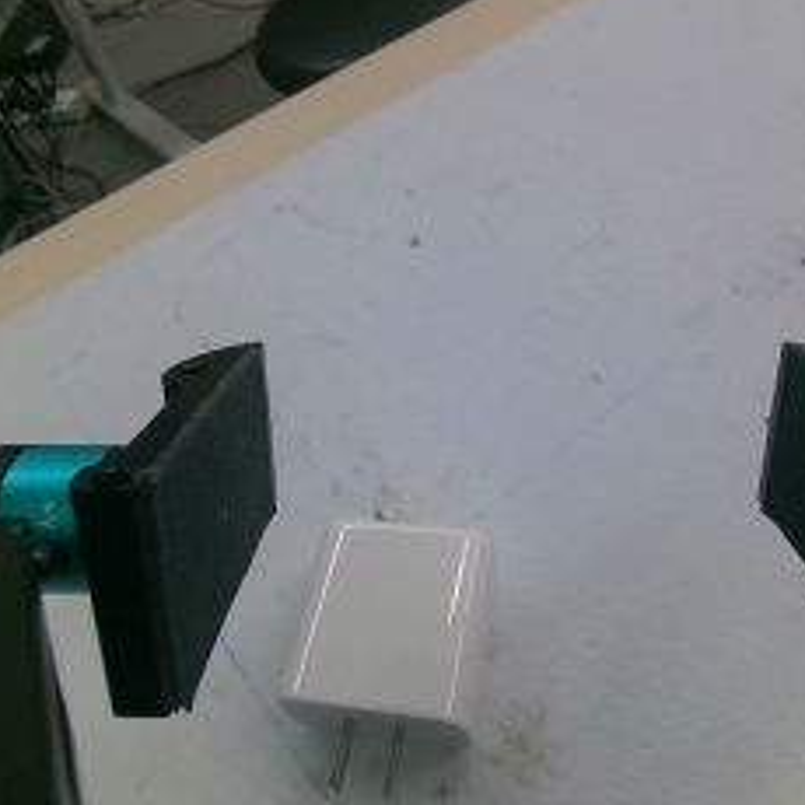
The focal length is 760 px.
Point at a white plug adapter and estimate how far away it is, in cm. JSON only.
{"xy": [386, 666], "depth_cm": 17.9}
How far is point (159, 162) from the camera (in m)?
1.568
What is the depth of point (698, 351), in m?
0.259
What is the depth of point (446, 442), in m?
0.249
